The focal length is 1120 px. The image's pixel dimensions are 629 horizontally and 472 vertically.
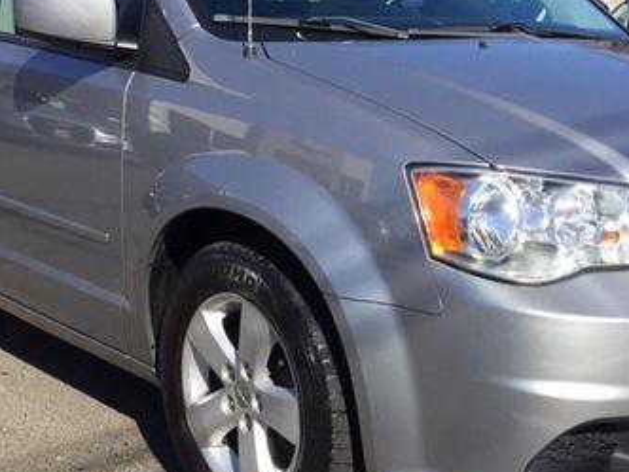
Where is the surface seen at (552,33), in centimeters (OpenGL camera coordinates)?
(77, 66, -362)

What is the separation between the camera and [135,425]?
392cm

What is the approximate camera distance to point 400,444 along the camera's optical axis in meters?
2.53

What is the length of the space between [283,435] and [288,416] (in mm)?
63

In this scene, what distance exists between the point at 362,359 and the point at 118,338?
3.69 feet

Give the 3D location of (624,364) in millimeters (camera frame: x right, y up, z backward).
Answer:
(656, -273, -2359)

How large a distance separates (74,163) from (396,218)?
1304 millimetres

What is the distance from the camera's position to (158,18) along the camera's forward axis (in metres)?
3.18

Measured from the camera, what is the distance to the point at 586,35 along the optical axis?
12.2 ft

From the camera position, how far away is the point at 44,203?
357 cm

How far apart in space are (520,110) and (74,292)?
1.59 metres

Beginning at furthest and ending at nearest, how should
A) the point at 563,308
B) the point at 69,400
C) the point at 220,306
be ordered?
the point at 69,400, the point at 220,306, the point at 563,308

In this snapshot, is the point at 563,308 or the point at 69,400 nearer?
the point at 563,308

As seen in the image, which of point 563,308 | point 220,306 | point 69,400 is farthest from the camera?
point 69,400

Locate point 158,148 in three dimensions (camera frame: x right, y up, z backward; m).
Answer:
(-0.42, 0.24, -3.08)

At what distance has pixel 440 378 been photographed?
2.44 meters

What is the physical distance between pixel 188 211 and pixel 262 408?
553 millimetres

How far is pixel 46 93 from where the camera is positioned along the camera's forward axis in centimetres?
351

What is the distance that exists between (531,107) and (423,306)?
1.96 ft

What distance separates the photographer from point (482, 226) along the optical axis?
2405 mm

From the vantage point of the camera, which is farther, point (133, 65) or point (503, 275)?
point (133, 65)

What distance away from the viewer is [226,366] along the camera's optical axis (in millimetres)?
2998

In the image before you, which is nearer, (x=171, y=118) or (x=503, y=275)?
(x=503, y=275)
